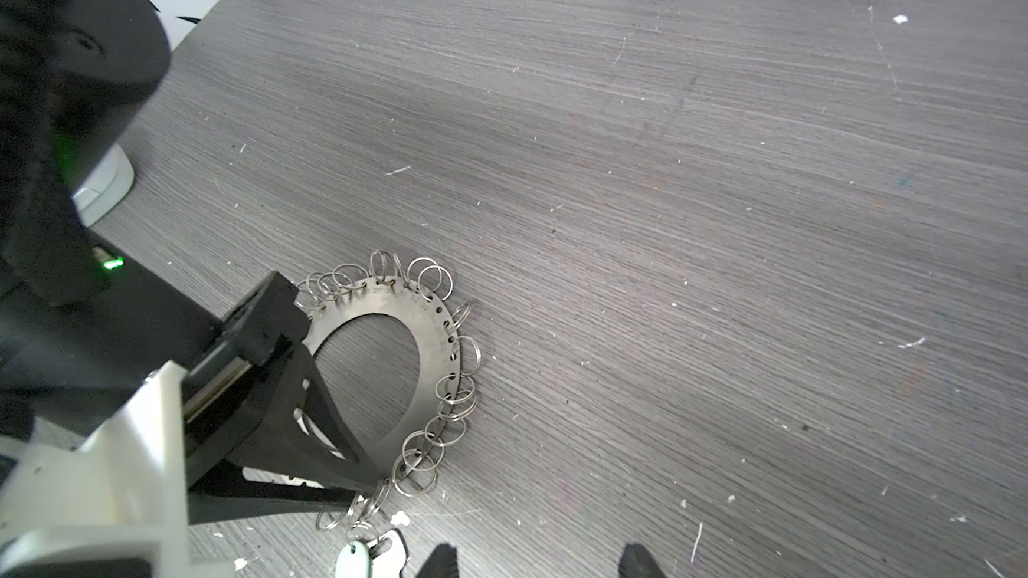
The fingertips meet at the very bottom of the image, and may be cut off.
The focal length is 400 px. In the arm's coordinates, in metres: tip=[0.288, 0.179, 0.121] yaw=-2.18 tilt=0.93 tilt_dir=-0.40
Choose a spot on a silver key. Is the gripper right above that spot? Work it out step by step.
Silver key: pixel (387, 564)
Spot straight below the gripper: (596, 546)
Gap right in the picture: about -0.111 m
Gap up in the picture: about -0.008 m
Picture right, in the arm's axes = (cos(yaw), sin(yaw)) = (cos(-2.18), sin(-2.18)) = (-0.572, -0.820)
Picture up, in the arm's axes = (-sin(yaw), cos(yaw)) = (0.820, -0.572)
Move = gap right * picture right + gap up * picture up = -0.111 * (-0.572, -0.820) + (-0.008) * (0.820, -0.572) = (0.057, 0.096) m
New position = tip + move = (0.288, 0.179) + (0.057, 0.096) = (0.345, 0.275) m
Distance to move = sqrt(0.057^2 + 0.096^2) = 0.112 m
Lined up (within 0.02 m)? 0.112 >= 0.02, so no
